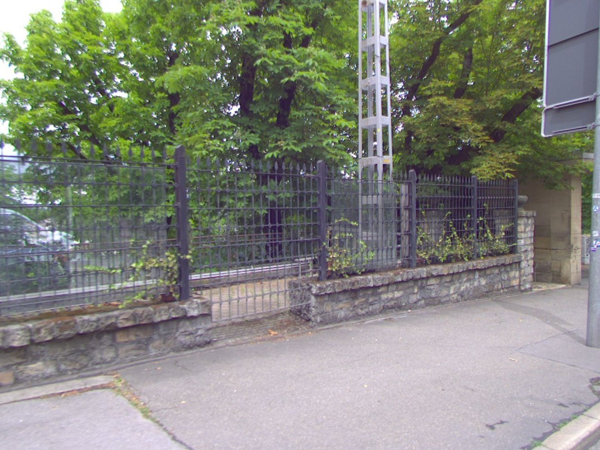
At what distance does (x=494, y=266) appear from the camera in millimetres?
9278

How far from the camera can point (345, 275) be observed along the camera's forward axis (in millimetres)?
6522

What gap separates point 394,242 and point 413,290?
0.79 m

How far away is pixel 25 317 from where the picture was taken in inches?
237

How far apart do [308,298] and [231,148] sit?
3.88 metres

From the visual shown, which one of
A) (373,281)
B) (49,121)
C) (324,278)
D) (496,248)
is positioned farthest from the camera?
(49,121)

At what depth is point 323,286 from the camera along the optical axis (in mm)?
5959

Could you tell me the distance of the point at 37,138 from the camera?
12.0m

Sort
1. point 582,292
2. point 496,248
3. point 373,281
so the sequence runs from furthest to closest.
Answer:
1. point 582,292
2. point 496,248
3. point 373,281

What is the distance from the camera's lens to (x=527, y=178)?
11.9 meters

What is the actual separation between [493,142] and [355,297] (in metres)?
6.61

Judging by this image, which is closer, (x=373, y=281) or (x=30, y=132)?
(x=373, y=281)

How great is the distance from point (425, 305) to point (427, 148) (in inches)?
192

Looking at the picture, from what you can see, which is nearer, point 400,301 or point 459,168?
point 400,301

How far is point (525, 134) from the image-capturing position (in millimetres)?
10881

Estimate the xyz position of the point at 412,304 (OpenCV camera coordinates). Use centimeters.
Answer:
(179, 122, 746)

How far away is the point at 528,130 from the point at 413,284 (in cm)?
520

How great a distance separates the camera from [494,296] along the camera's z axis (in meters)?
9.14

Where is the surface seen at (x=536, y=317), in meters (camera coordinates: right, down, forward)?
(4.18, 1.57, 8.37)

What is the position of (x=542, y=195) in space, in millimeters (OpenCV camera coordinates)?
(6499, -746, 12764)

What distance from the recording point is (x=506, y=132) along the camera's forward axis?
11380 mm

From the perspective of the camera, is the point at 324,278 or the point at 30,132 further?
the point at 30,132

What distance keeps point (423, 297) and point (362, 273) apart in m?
1.50
